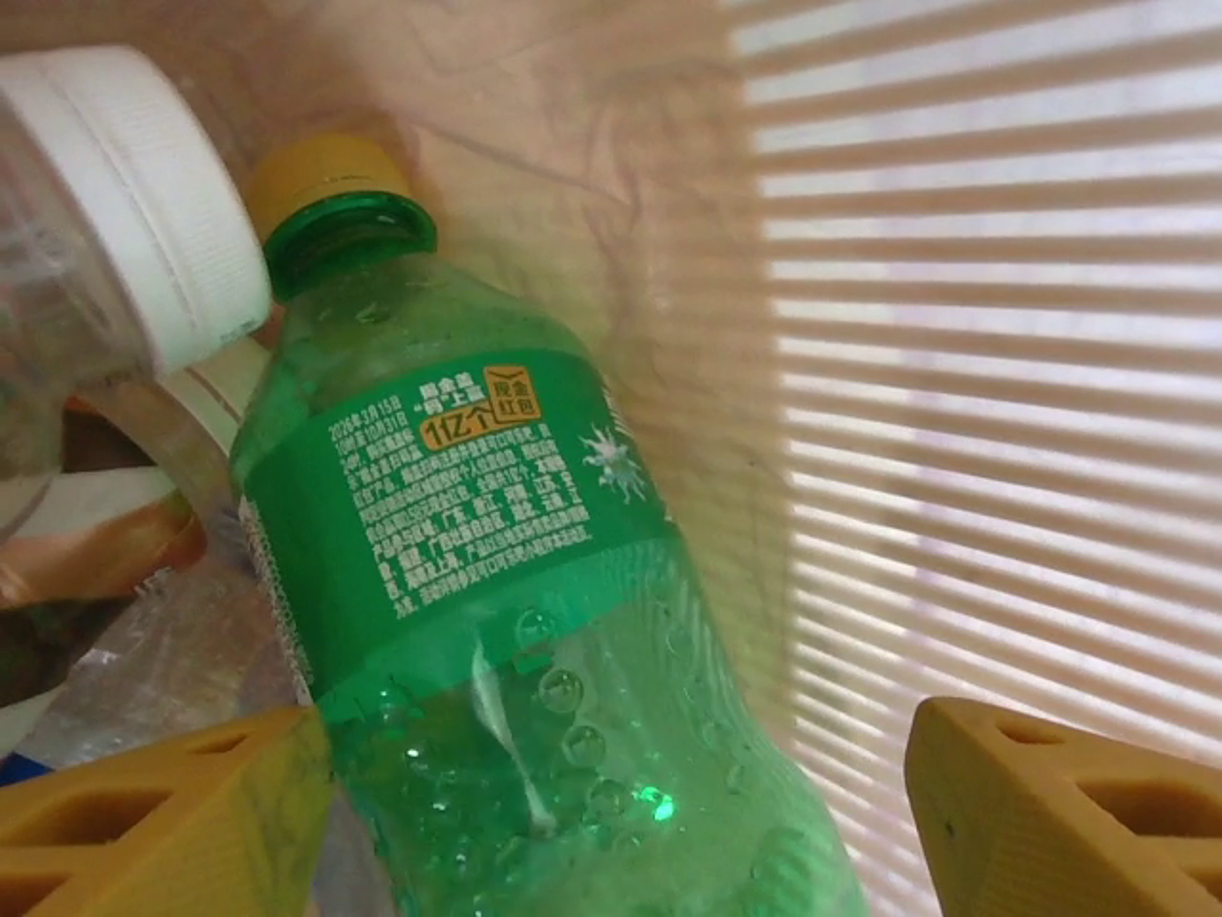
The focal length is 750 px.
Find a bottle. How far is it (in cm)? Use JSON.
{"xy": [548, 746], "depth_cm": 8.6}
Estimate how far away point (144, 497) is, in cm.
11.7
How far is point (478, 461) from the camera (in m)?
0.095
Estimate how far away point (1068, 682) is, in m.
0.091
